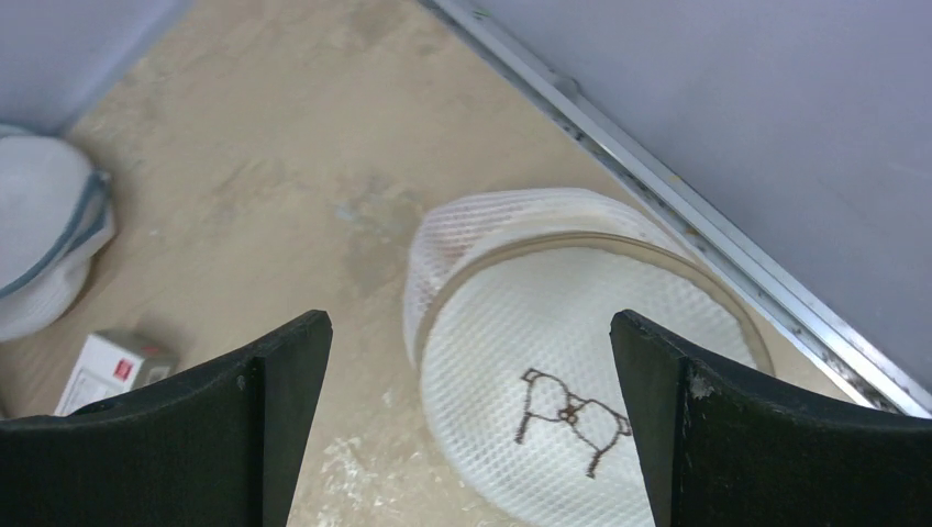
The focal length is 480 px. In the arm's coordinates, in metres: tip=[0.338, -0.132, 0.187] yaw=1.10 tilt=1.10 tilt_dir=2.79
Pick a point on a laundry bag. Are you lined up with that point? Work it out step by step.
Laundry bag: pixel (535, 260)
Where the gripper would land if it went straight down: (510, 334)
Error right in the picture ≈ 0.015 m
Error up in the picture ≈ 0.031 m
Picture right, in the arm's axes = (cos(yaw), sin(yaw)) = (cos(1.10), sin(1.10)) = (0.454, 0.891)
Picture up, in the arm's axes = (-sin(yaw), cos(yaw)) = (-0.891, 0.454)
Move = error right * picture right + error up * picture up = 0.015 * (0.454, 0.891) + 0.031 * (-0.891, 0.454) = (-0.021, 0.027) m
Target = tip + move = (0.338, -0.132) + (-0.021, 0.027) = (0.317, -0.105) m
Length of the move = sqrt((-0.021)^2 + 0.027^2) = 0.034 m
Lined up (within 0.02 m)? 0.034 >= 0.02, so no
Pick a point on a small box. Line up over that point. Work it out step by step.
Small box: pixel (124, 362)
Where the gripper would land if it went straight down: (510, 334)
Error right in the picture ≈ -0.288 m
Error up in the picture ≈ -0.013 m
Picture right, in the arm's axes = (cos(yaw), sin(yaw)) = (cos(1.10), sin(1.10)) = (0.454, 0.891)
Picture up, in the arm's axes = (-sin(yaw), cos(yaw)) = (-0.891, 0.454)
Move = error right * picture right + error up * picture up = -0.288 * (0.454, 0.891) + (-0.013) * (-0.891, 0.454) = (-0.119, -0.263) m
Target = tip + move = (0.338, -0.132) + (-0.119, -0.263) = (0.219, -0.395) m
Length of the move = sqrt((-0.119)^2 + (-0.263)^2) = 0.289 m
Lined up to begin with (within 0.02 m)? 0.289 >= 0.02, so no
